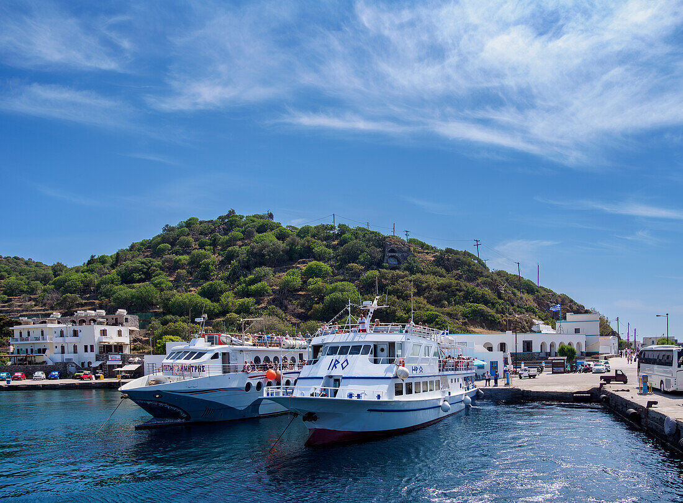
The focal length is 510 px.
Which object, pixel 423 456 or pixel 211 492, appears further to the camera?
pixel 423 456

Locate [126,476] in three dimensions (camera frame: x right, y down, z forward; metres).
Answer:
(-8.90, 9.32, 21.28)

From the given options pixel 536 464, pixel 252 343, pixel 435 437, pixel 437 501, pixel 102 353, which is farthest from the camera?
pixel 102 353

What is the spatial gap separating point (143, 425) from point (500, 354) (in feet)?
130

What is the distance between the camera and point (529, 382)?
47.3 m

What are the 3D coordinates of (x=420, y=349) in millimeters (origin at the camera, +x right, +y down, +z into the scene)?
(4706, 5813, 30562)

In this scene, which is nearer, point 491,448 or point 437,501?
point 437,501

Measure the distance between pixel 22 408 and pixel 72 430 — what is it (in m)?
16.4

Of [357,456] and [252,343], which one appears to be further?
[252,343]

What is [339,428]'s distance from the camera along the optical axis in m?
24.5

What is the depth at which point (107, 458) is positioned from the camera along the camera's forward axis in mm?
24234

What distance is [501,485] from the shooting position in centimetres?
1919

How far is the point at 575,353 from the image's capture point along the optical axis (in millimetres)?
69938

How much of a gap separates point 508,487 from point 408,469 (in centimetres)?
409

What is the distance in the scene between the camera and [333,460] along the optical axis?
22422mm

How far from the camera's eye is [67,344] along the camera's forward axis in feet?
251

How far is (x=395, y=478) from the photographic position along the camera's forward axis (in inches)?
791

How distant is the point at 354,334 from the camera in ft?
92.6

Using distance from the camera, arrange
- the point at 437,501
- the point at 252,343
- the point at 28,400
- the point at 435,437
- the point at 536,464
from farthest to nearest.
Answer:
the point at 28,400 > the point at 252,343 > the point at 435,437 > the point at 536,464 > the point at 437,501

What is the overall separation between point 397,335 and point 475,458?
7.45m

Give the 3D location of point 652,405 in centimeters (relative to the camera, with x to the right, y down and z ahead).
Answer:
(1632, 809, 2695)

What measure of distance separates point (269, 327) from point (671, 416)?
6103cm

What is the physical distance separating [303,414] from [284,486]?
228 inches
